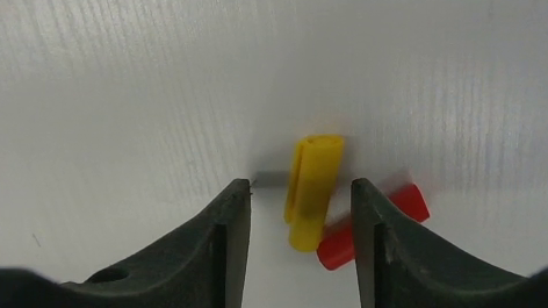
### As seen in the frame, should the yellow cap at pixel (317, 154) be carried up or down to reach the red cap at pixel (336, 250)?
down

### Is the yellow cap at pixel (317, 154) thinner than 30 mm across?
yes

